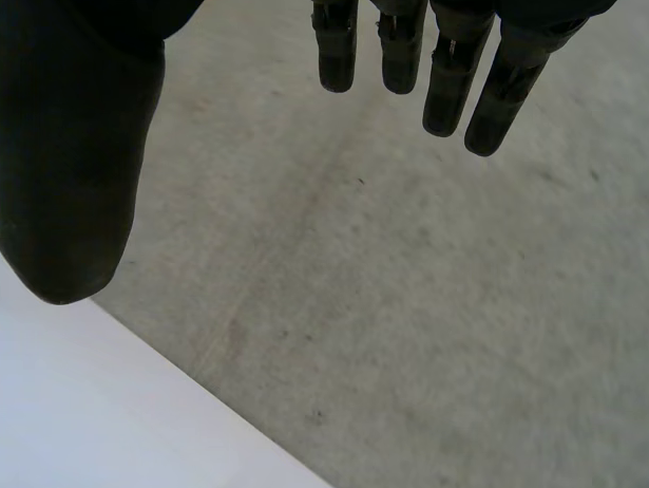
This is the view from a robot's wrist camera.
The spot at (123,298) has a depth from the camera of 739 millimetres.
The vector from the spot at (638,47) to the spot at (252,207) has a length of 628 millimetres.
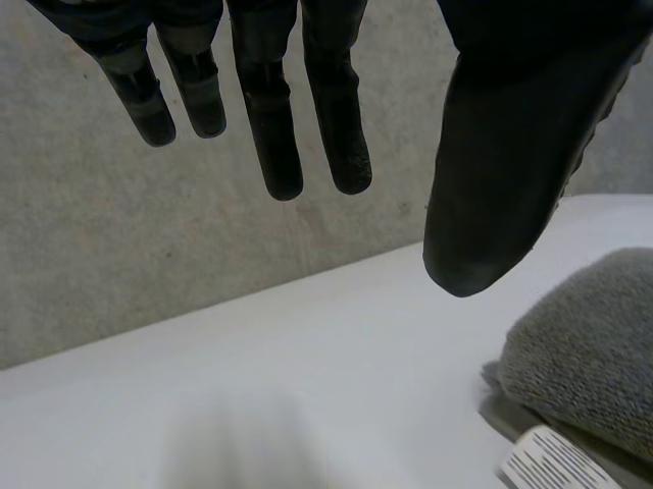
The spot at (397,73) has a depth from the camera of 712 millimetres.
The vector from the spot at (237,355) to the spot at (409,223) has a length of 426 millimetres.
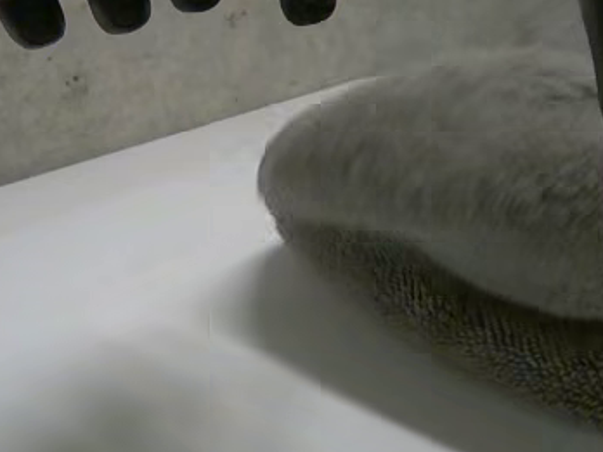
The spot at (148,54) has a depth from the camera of 692 millimetres.
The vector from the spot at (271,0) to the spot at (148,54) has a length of 181 millimetres.
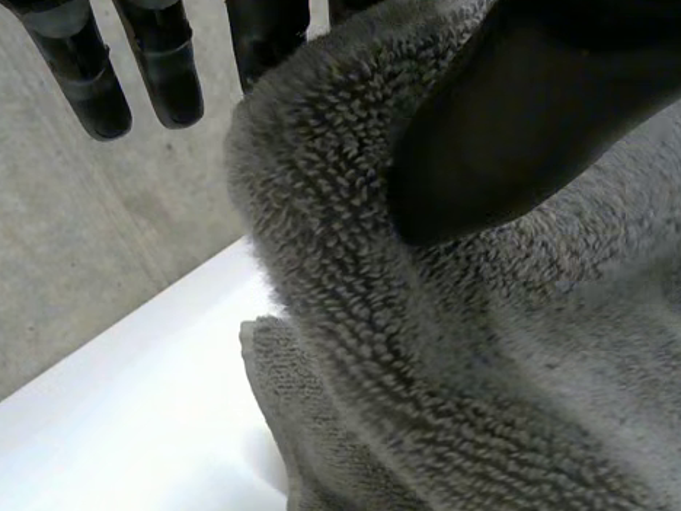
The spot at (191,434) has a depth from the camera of 454 millimetres.
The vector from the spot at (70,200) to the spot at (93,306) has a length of 129 millimetres.
